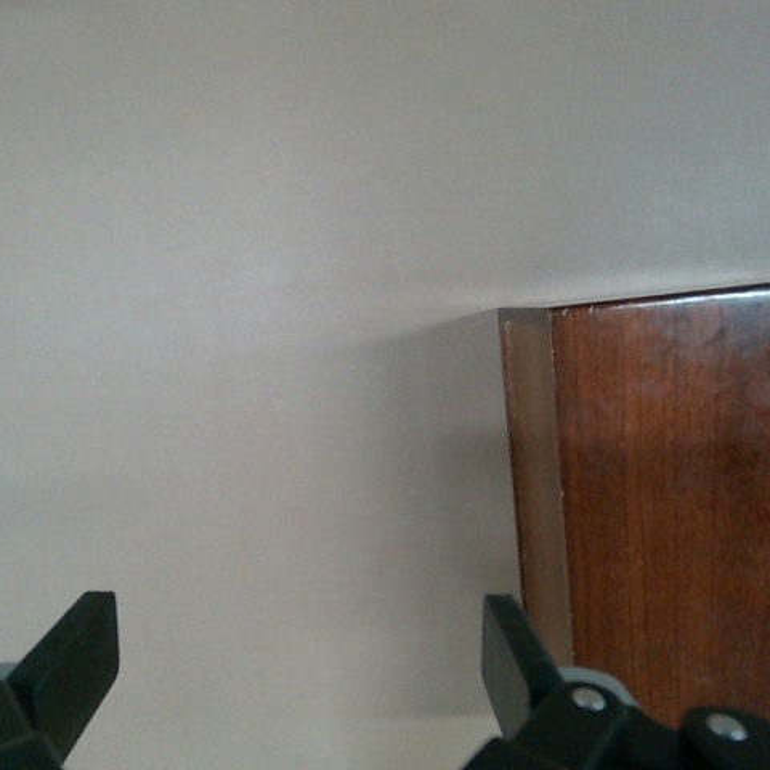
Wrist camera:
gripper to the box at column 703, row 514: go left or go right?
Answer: right
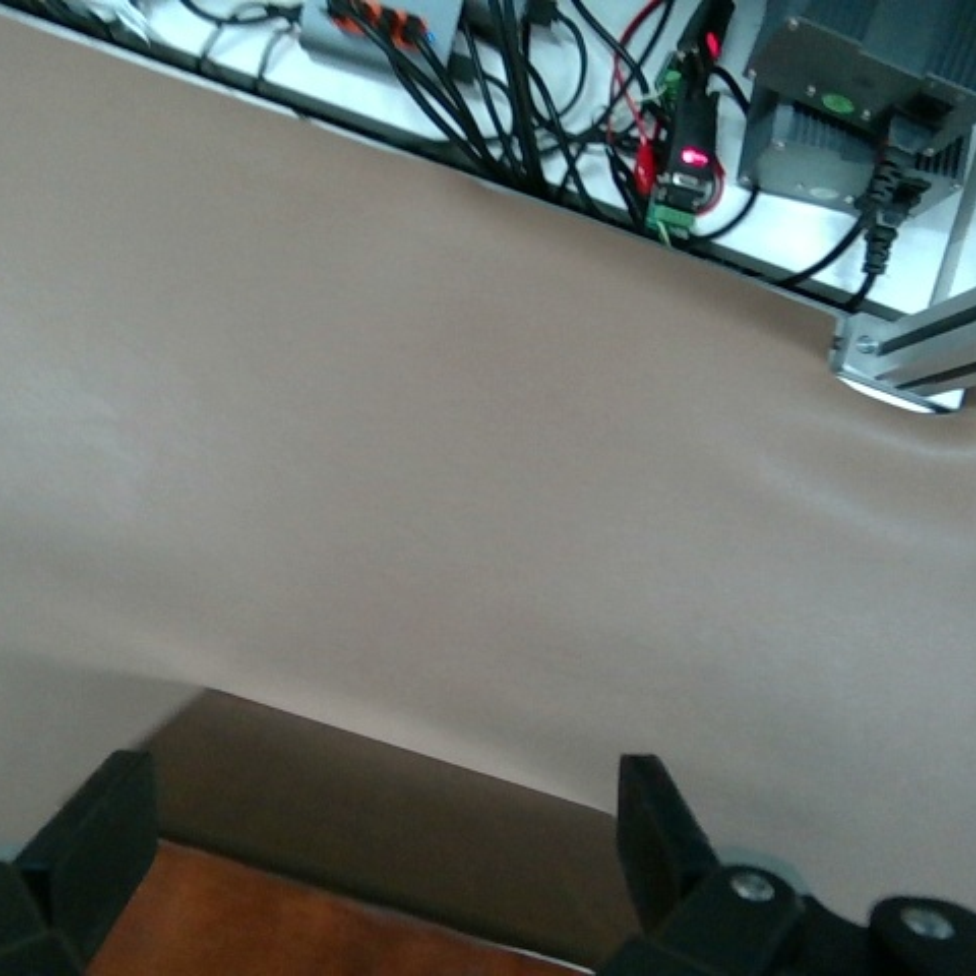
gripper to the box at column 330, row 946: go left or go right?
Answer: left
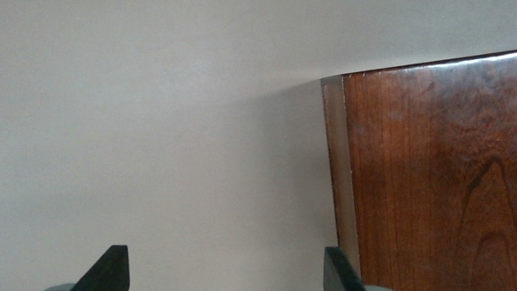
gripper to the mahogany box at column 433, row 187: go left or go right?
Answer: right
